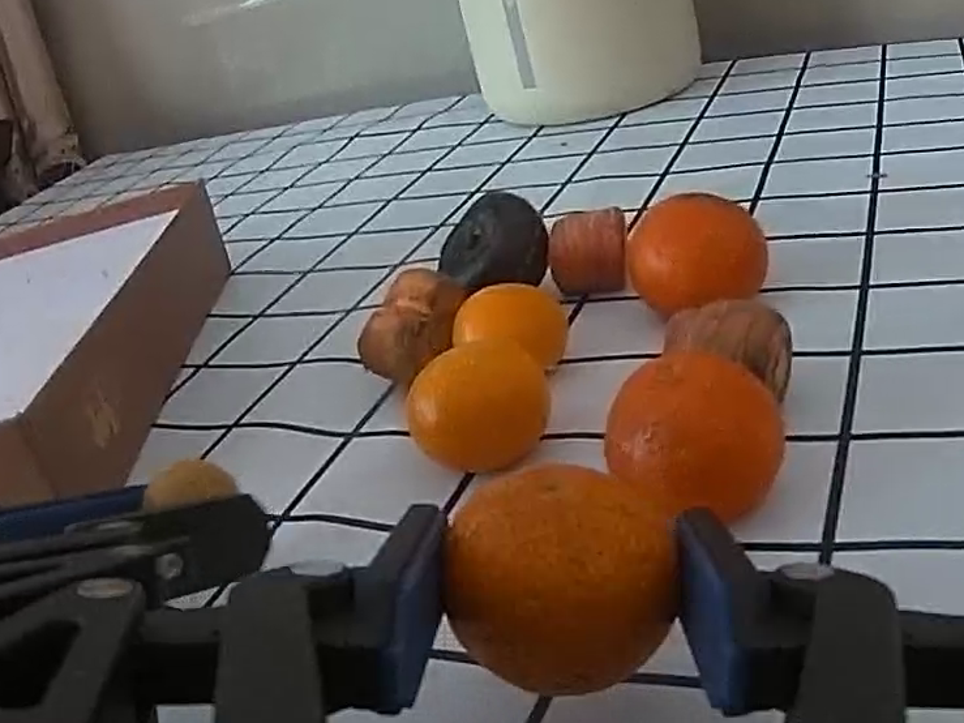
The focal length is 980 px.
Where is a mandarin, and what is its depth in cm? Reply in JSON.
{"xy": [698, 246], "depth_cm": 28.7}
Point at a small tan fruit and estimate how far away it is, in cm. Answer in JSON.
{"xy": [749, 334], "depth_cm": 23.5}
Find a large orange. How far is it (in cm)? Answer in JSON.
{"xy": [560, 569], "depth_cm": 11.7}
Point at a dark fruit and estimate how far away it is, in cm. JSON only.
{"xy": [502, 240], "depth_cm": 32.4}
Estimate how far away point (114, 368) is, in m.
0.29
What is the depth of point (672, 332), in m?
0.25
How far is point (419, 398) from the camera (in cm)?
24.6
